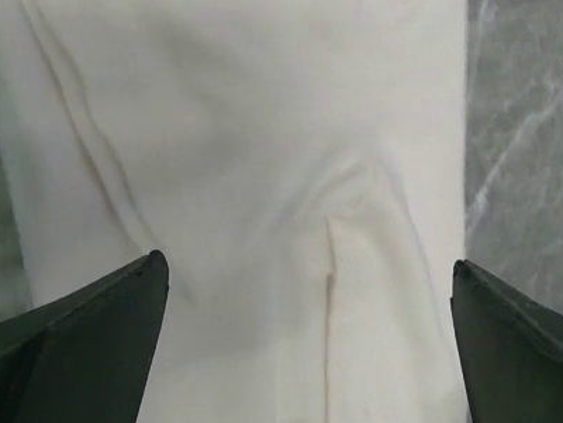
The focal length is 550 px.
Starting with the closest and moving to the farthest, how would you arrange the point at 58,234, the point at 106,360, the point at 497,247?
the point at 106,360 < the point at 58,234 < the point at 497,247

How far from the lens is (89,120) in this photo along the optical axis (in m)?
0.207

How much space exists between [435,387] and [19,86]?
11.78 inches

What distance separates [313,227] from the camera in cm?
27.7

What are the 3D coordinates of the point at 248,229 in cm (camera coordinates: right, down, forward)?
(-1.5, 0.8, 25.5)

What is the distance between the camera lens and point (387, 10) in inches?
11.16

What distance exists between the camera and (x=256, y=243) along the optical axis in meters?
0.259

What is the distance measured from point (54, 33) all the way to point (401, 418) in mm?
287

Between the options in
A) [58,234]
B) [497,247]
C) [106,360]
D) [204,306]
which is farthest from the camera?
[497,247]

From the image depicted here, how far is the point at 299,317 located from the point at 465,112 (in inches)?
6.50

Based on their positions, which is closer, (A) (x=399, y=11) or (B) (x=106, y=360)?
(B) (x=106, y=360)

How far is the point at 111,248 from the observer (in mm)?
220

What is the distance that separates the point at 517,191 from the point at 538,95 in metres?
0.071

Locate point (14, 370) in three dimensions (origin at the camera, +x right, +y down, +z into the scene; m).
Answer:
(-0.039, 0.023, 0.083)

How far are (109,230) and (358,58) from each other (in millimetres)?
147

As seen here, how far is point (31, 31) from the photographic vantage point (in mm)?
192

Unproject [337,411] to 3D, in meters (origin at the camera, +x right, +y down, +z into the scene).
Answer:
(0.032, 0.112, 0.308)

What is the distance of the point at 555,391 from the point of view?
0.078m

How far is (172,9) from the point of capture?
21.8cm

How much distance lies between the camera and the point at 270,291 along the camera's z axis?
26.8 cm

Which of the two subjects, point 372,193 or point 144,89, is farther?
point 372,193

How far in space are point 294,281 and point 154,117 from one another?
0.349ft

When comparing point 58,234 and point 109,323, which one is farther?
point 58,234
